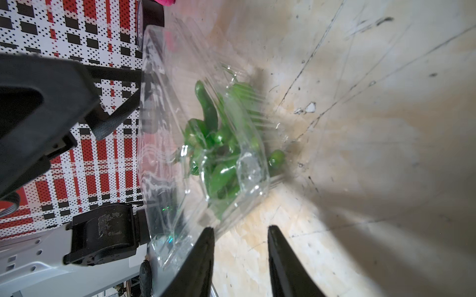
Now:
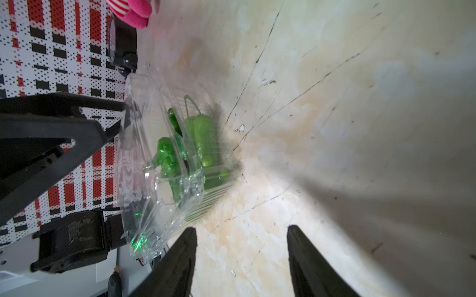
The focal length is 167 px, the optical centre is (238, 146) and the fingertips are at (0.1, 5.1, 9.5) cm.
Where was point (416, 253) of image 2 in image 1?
out of view
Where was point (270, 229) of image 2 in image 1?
[365, 268]
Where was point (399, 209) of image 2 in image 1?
out of view
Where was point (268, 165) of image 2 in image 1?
[365, 167]
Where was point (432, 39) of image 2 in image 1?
out of view
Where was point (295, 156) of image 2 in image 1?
[438, 152]
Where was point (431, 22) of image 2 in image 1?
out of view
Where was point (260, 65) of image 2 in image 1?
[353, 1]
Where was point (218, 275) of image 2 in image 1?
out of view
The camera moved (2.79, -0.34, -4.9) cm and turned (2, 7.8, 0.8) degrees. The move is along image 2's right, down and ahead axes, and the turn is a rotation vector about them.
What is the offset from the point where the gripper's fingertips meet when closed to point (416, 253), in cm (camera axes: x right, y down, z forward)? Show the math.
Same point in image 1: out of view, so can't triangulate
Depth: about 8.2 cm
Right of the camera: about 8.8 cm
Down from the camera: about 4.9 cm
From the fingertips = (right, down, depth) - fingertips = (8.8, 4.9, 8.2) - (0.1, 5.1, 9.5) = (8.7, -0.2, -1.3) cm
Between the fingers? no
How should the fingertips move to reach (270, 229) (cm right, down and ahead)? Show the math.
Same point in image 1: (365, 268)
Lens distortion: small
Corrected for the turn = (365, 268) rotated by (-2, -7.8, -0.8) degrees = (336, 264)
Parallax in x = 336 - 270 = 66 px
Pixels from centre = 336 - 238 = 98 px
Depth = (focal length * move right - pixels from centre * move ahead) / parallax = (167 * 2.79 - 98 * (-4.9)) / 66 = (465.93 - (-480.2)) / 66 = 946.13 / 66 = 14.3 cm
Right of the camera: about 2.8 cm
Down from the camera: about 6.6 cm
From the fingertips = (right, down, depth) - fingertips = (2.8, 6.6, 14.3) - (0.1, 5.1, 9.5) = (2.7, 1.5, 4.8) cm
Between the fingers? no
